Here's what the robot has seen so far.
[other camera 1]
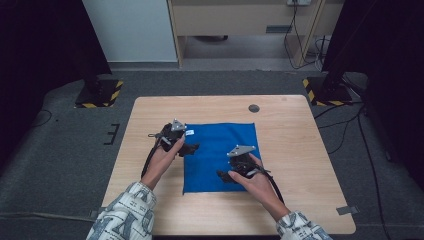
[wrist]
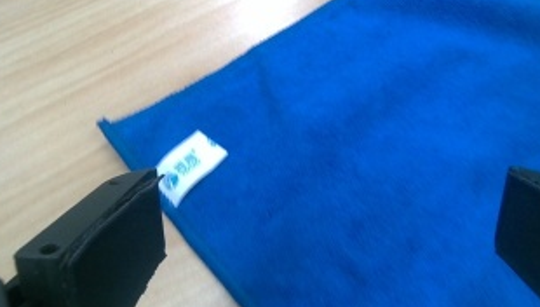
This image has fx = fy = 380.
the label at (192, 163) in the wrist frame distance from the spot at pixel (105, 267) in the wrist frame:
114 millimetres
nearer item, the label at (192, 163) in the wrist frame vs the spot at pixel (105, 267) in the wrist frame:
The spot at pixel (105, 267) in the wrist frame
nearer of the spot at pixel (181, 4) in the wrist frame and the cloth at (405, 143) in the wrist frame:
The cloth at (405, 143) in the wrist frame
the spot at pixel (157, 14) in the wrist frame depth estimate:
248 millimetres
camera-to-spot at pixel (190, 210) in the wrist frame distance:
171 millimetres
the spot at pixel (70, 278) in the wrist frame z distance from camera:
61 millimetres
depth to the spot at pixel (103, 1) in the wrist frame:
258 millimetres
